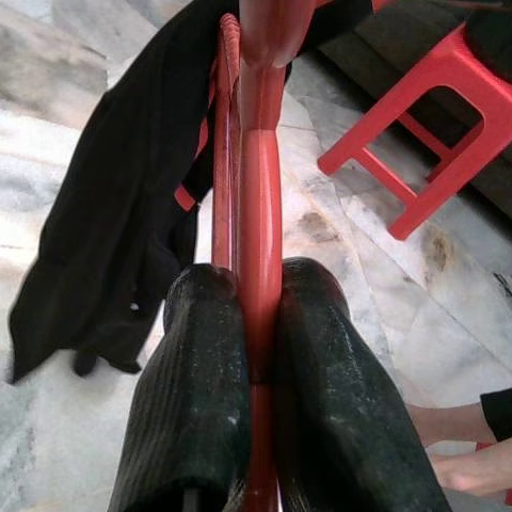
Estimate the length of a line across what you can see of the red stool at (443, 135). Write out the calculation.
Physical size ≈ 29.4 cm
Edges: (394, 85), (478, 171)
Size in pixels = √((478 - 394)² + (171 - 85)²) = 120 px
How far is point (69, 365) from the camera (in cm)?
75.3
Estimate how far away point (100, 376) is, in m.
0.765
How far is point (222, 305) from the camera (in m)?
0.077
